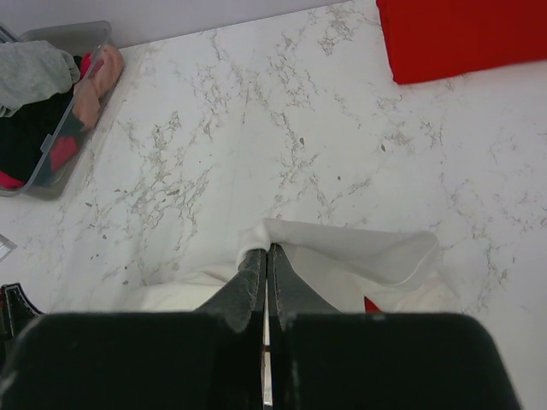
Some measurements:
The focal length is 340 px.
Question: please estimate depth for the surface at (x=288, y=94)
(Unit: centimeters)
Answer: I'd estimate 59.7 cm.

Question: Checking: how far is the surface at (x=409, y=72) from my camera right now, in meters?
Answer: 0.519 m.

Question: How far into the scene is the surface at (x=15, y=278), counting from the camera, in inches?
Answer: Estimated at 24.3 in.

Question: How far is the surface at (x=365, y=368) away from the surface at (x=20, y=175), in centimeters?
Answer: 81.4 cm or so.

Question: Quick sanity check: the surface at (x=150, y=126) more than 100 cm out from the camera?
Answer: no

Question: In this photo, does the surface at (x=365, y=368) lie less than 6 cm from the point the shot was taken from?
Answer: yes

